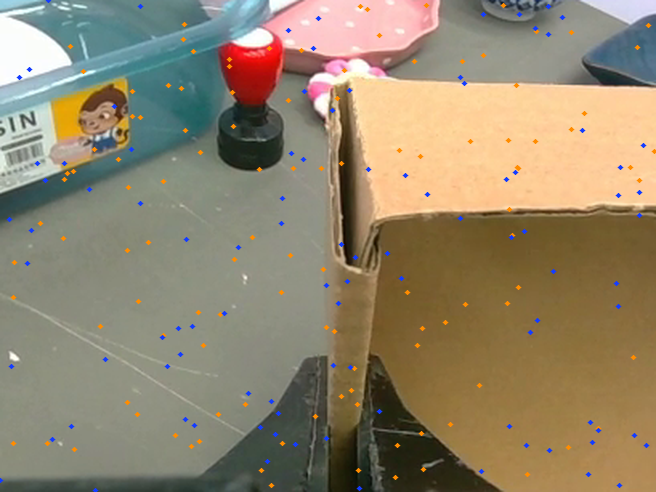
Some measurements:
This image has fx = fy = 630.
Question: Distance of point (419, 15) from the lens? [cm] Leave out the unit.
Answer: 52.8

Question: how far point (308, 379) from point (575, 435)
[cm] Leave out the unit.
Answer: 9.4

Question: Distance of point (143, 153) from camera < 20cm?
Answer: no

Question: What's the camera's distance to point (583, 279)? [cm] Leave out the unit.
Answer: 15.7

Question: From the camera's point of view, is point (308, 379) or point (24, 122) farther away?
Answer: point (24, 122)

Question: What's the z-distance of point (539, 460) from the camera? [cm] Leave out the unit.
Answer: 17.7

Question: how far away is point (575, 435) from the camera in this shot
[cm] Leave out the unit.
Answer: 17.4

